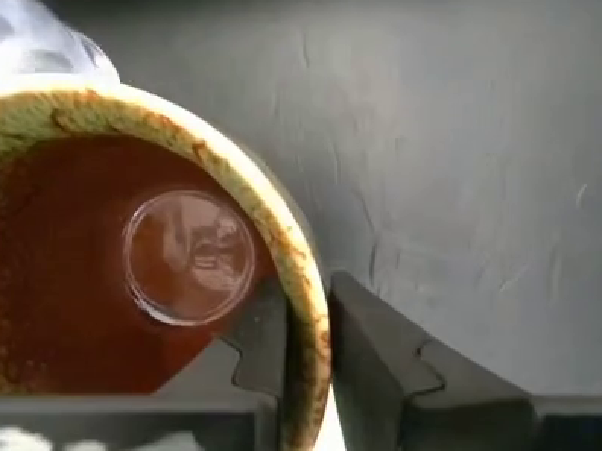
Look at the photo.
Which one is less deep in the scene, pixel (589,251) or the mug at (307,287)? The mug at (307,287), I think.
